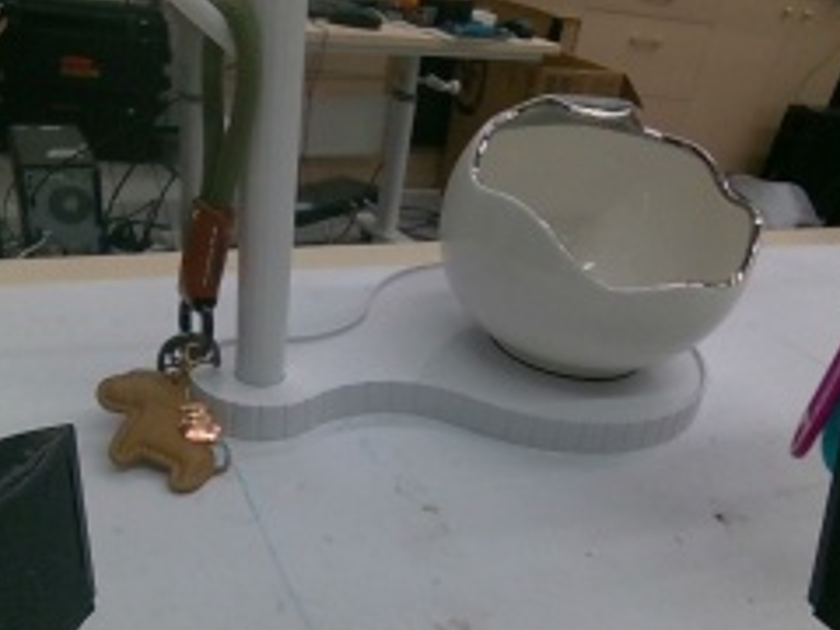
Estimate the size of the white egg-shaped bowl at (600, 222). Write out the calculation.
Real size ≈ 12.7 cm
Edge pixels: (483, 129), (695, 342)
Apparent size = √((695 - 483)² + (342 - 129)²) = 301 px
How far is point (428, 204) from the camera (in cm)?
262.8
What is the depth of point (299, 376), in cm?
31.3
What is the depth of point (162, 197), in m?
2.312
